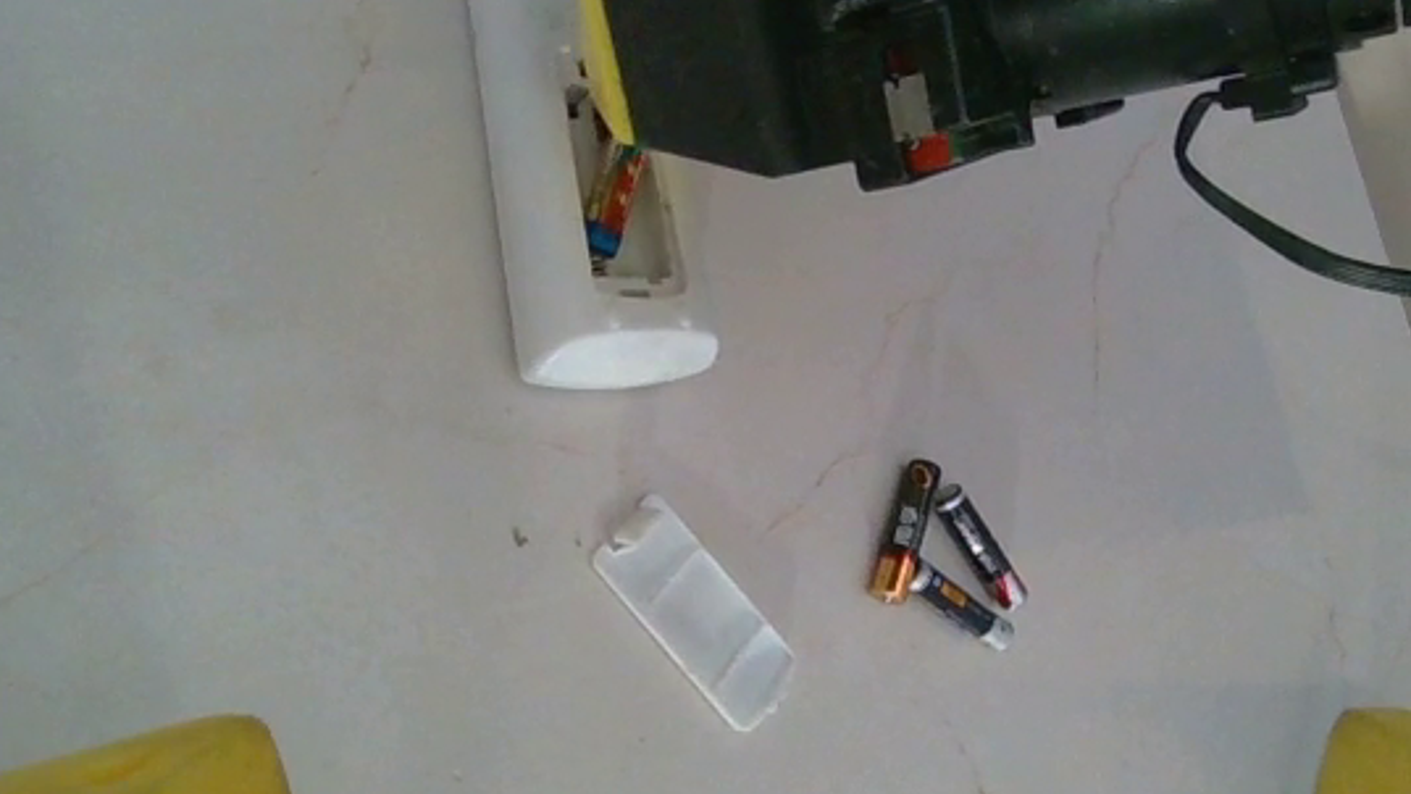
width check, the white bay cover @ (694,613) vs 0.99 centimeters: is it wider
yes
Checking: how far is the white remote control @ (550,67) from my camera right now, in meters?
around 0.238 meters
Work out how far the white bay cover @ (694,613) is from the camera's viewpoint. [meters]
around 0.253 meters
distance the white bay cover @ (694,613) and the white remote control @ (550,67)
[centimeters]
around 13.4 centimeters
